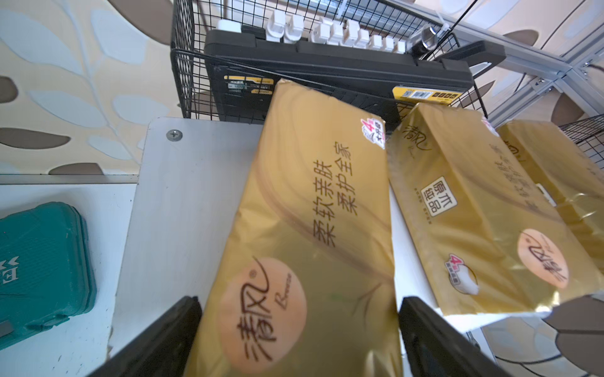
1. whether the surface at x=62, y=119 is farther from the viewer than the basket located at x=182, y=82
Write 1 for yes and 0 for no.
1
2. Along the optical axis, what's the offset from the surface at x=200, y=275 to the surface at x=424, y=186?
0.044 m
3. the depth at the surface at x=330, y=316?
0.077 m
4. Quick one: the surface at x=244, y=103 or the surface at x=81, y=144, which is farther out from the camera?
the surface at x=81, y=144
